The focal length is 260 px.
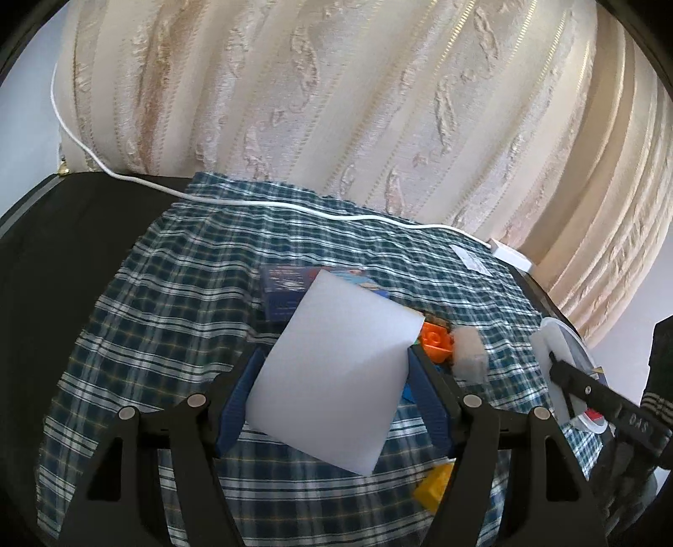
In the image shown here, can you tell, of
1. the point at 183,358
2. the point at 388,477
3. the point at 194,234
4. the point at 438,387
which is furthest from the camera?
the point at 194,234

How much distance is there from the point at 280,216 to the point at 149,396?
0.28 m

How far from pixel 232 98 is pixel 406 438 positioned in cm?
45.9

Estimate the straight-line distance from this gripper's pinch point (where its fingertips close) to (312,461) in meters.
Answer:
0.08

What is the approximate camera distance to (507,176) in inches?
15.98

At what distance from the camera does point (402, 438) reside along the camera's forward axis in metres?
0.16

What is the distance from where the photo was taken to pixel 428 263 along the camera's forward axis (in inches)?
14.90

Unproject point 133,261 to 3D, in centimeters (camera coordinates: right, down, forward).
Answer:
(-19.0, -1.9, 19.3)

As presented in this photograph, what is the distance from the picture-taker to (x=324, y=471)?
128 millimetres

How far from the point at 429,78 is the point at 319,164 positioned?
242 mm

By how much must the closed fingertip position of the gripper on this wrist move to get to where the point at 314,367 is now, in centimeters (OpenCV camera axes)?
(-0.7, 0.2, -2.6)

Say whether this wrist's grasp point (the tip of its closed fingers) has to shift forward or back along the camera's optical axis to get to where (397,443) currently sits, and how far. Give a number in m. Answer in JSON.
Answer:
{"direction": "forward", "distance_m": 0.025}

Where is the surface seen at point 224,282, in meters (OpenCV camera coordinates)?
(-0.097, 0.001, 0.220)

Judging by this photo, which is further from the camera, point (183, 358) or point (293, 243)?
point (293, 243)

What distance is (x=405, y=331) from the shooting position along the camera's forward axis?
0.12 metres

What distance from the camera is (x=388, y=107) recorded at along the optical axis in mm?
306

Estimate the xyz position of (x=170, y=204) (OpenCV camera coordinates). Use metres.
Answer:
(-0.216, -0.103, 0.286)

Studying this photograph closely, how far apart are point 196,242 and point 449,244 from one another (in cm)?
44.2

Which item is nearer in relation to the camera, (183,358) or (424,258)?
(183,358)

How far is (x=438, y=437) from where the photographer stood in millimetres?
70

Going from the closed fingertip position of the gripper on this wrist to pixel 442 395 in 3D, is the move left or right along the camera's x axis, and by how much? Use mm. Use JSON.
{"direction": "right", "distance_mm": 38}

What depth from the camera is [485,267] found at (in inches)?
18.02

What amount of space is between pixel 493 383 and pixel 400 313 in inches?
7.67

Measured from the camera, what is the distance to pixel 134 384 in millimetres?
125

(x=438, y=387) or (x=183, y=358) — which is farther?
(x=183, y=358)

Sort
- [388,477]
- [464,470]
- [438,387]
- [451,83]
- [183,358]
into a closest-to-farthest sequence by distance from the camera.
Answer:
[464,470], [438,387], [388,477], [183,358], [451,83]

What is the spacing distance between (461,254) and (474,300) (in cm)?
14.4
